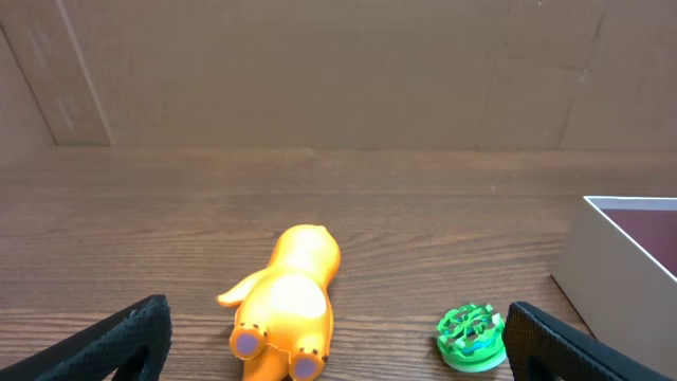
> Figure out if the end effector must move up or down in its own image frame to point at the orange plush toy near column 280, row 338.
In the wrist camera image, pointing straight at the orange plush toy near column 280, row 338 requires the gripper to move down.
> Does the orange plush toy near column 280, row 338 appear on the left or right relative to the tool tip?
In this image, the orange plush toy near column 280, row 338 sits on the gripper's left.
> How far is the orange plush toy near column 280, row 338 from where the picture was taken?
Looking through the camera, the orange plush toy near column 280, row 338 is about 20.9 cm away.
